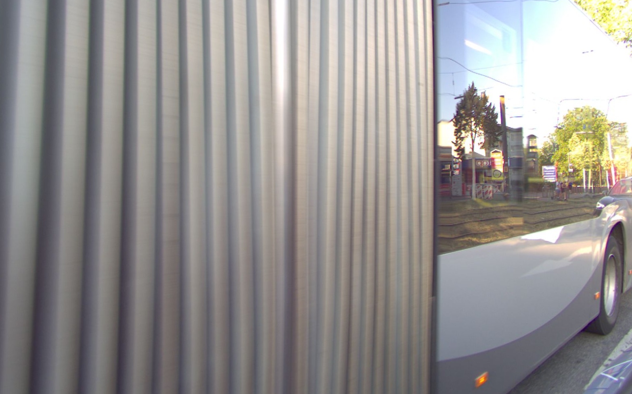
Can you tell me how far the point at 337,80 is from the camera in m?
1.46

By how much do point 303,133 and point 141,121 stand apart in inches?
21.4

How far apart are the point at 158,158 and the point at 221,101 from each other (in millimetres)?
305

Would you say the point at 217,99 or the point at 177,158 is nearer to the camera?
the point at 177,158

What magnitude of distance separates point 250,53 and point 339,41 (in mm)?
419

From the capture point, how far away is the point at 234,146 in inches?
46.3

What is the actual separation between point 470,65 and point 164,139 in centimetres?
150

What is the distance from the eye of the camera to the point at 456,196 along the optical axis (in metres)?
2.80

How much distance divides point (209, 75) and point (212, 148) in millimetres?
197

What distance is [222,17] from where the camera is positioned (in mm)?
1097

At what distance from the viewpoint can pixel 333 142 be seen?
58.7 inches

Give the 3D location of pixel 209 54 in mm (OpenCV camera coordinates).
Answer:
(-299, -388, 1095)

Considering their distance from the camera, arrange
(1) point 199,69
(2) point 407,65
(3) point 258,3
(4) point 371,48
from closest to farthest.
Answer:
(1) point 199,69 < (3) point 258,3 < (4) point 371,48 < (2) point 407,65

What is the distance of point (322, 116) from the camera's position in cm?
145

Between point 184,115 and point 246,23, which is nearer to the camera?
point 184,115

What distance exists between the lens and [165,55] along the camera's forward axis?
3.43 ft

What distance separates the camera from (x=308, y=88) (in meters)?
1.31

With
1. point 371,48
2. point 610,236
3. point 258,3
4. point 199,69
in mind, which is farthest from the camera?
point 610,236

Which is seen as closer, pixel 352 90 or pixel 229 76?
pixel 229 76

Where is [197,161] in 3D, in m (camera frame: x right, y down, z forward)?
(-0.32, -0.09, 1.05)

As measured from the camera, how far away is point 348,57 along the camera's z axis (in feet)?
4.84

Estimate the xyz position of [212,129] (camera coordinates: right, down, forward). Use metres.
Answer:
(-0.30, -0.19, 1.12)

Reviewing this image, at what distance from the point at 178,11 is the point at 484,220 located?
5.65 meters
